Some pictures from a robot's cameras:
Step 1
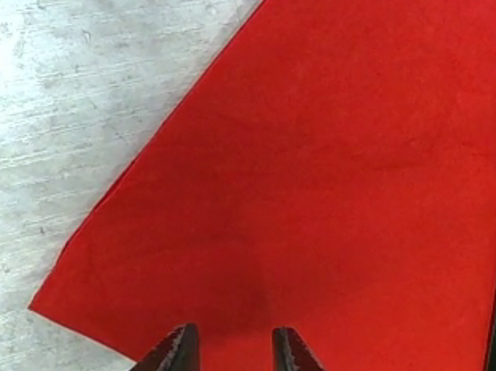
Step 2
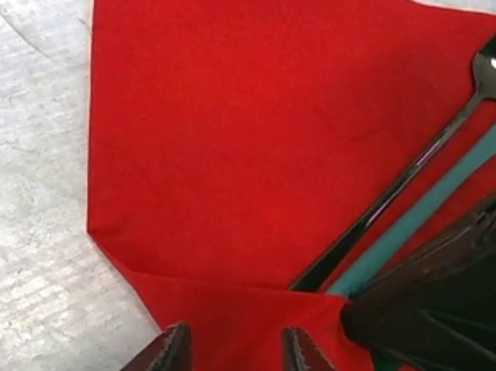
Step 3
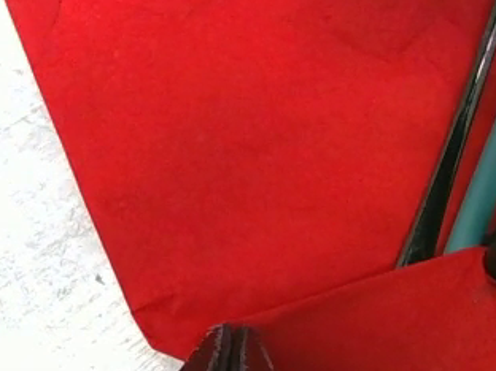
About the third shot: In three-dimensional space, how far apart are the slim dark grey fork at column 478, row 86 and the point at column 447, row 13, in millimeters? approximately 23 mm
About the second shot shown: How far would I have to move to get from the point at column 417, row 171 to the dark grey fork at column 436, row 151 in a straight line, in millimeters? approximately 12 mm
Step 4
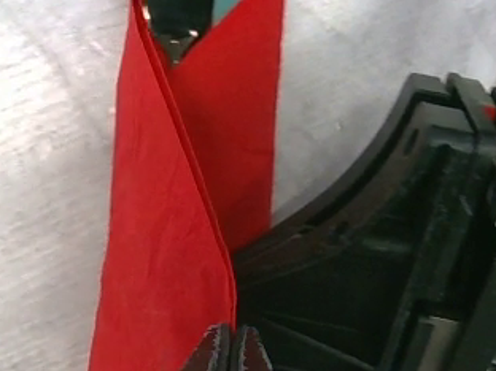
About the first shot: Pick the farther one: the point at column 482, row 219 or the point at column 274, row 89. the point at column 482, row 219
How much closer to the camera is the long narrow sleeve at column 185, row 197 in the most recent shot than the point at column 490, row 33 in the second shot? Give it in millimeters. 88 mm
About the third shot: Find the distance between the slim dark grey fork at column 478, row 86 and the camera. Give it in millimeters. approximately 169 mm
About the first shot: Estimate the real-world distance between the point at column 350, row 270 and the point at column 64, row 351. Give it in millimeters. approximately 78 mm
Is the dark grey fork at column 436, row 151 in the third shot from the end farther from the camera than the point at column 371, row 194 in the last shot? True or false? true
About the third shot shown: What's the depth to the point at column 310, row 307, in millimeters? approximately 150 mm
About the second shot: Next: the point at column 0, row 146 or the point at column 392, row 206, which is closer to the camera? the point at column 0, row 146
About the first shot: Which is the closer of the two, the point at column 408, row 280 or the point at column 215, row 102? the point at column 215, row 102
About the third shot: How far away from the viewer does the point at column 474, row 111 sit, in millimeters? approximately 168 mm
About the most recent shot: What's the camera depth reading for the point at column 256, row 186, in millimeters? approximately 237 mm
